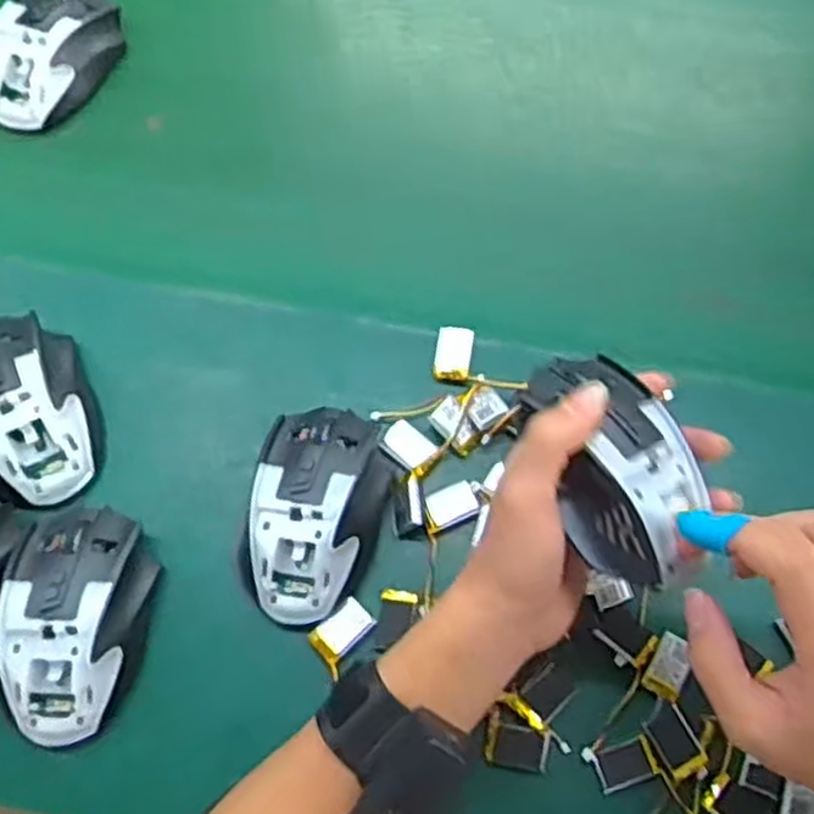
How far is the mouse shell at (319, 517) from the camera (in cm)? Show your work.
Edge pixels: (346, 409), (284, 627)
Actual size ≈ 12.4 cm
Size in pixels = sqrt((346 - 284)^2 + (627 - 409)^2) = 227 px
Focal length ≈ 890 px
Distance from the camera = focal length * actual size / size in pixels = 890 * 12.4 / 227 = 48.6 cm
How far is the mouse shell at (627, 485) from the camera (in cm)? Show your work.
Edge pixels: (582, 358), (663, 587)
Actual size ≈ 11.0 cm
Size in pixels = sqrt((663 - 582)^2 + (587 - 358)^2) = 243 px
Distance from the camera = focal length * actual size / size in pixels = 890 * 11.0 / 243 = 40.3 cm
